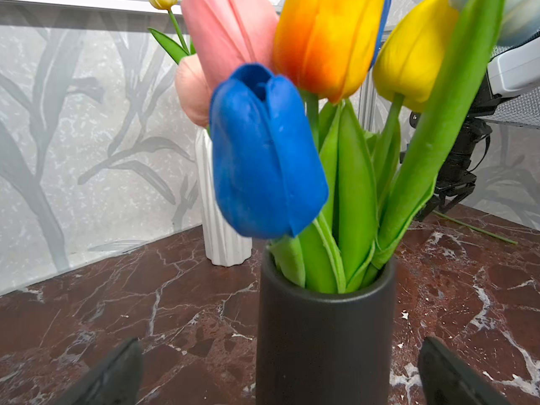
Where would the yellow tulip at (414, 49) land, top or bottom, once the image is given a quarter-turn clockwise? Bottom
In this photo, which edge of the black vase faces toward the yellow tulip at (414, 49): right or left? Right
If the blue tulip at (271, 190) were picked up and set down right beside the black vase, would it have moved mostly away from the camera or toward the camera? Away from the camera
